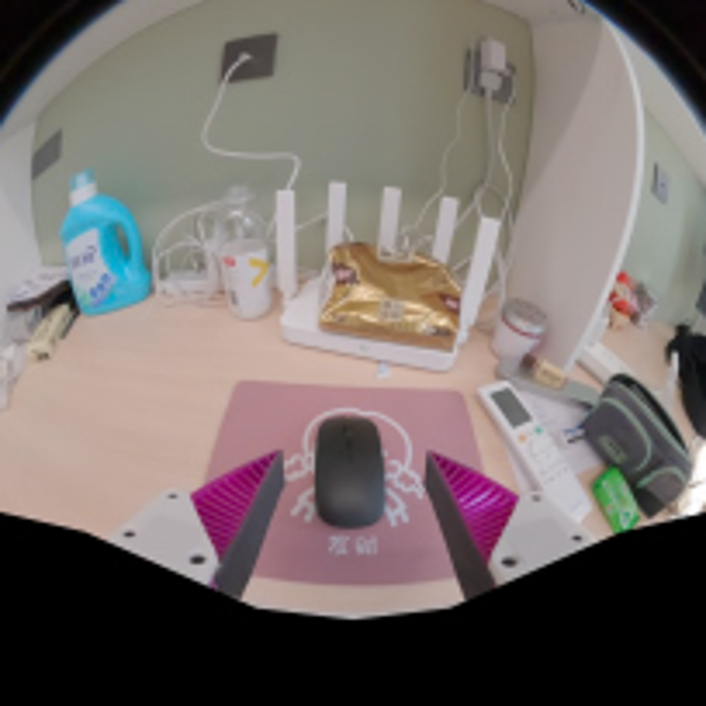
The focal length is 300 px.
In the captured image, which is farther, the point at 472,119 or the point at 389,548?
the point at 472,119

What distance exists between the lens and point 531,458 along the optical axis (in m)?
0.248

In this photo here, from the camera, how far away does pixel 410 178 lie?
1.356 ft

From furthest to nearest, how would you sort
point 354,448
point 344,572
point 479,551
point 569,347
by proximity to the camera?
point 569,347
point 354,448
point 344,572
point 479,551

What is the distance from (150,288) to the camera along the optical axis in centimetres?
46.9

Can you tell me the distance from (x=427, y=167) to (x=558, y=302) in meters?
0.284

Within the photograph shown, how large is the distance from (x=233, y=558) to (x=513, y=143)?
57.9 centimetres

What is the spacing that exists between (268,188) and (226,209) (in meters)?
0.133

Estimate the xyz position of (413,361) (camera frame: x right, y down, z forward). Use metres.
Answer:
(0.072, 0.010, 0.355)

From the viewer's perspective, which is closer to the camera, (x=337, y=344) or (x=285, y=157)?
(x=337, y=344)

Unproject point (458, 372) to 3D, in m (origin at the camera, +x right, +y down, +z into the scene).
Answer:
(0.133, 0.024, 0.366)

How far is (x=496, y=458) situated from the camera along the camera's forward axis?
0.272 m

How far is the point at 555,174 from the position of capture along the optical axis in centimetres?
30.3

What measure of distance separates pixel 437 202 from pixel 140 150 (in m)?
0.546

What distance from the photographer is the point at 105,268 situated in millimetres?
373

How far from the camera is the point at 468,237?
47.2cm

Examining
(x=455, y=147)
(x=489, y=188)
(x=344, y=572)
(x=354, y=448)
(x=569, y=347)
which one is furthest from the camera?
(x=489, y=188)

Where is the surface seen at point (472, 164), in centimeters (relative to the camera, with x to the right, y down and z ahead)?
(19.3, -30.2, 39.0)

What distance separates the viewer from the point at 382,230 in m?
0.391

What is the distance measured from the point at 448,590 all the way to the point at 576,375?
0.365 meters

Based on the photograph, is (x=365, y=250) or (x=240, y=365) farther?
(x=240, y=365)

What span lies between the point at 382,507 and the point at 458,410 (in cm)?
15.0

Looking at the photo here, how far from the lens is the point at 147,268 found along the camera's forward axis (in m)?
0.494
